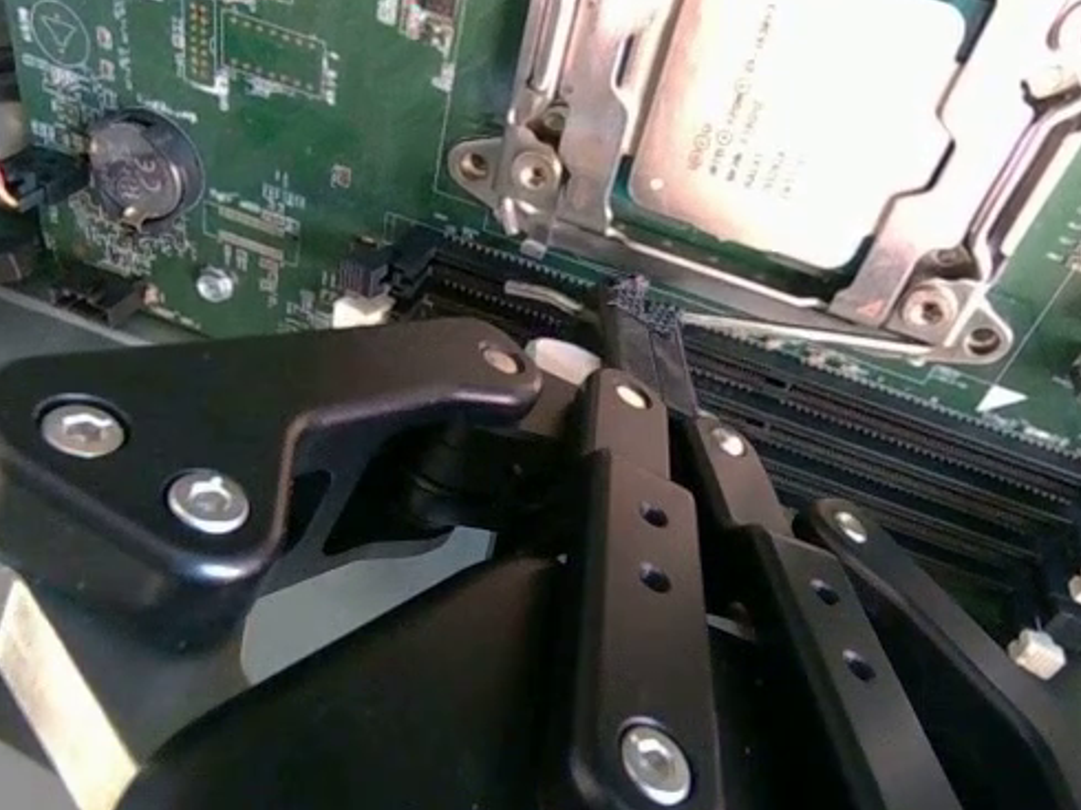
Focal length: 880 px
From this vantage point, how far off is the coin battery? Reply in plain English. I'd say 17.0 cm.
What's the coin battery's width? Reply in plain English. 2.3 cm or so.
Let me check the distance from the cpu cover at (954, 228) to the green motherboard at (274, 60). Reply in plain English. I'd say 12.0 cm.
